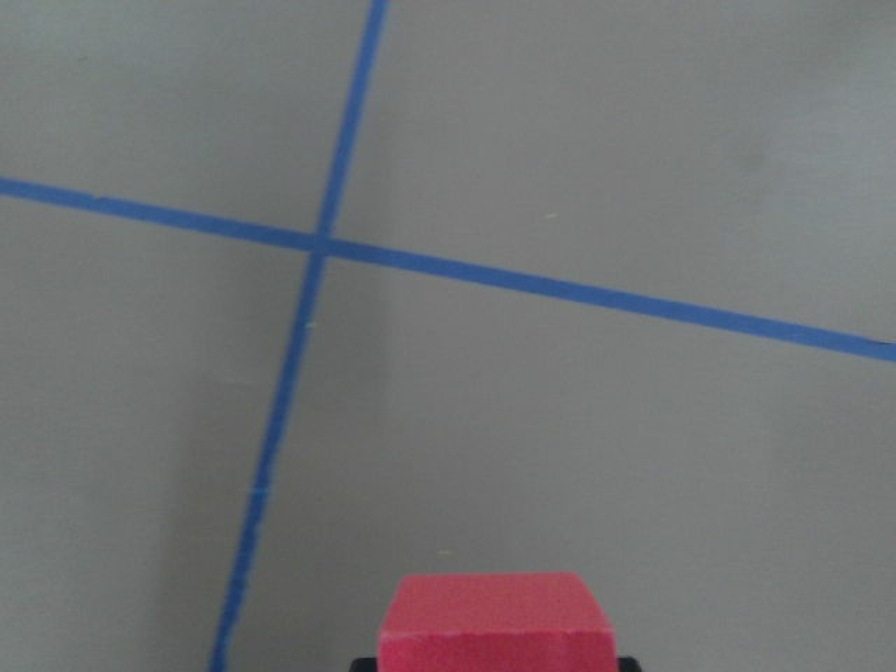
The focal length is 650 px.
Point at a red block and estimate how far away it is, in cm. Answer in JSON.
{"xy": [450, 622], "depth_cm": 14.7}
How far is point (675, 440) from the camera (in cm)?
34.0
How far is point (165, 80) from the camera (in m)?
0.372
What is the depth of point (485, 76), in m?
0.362
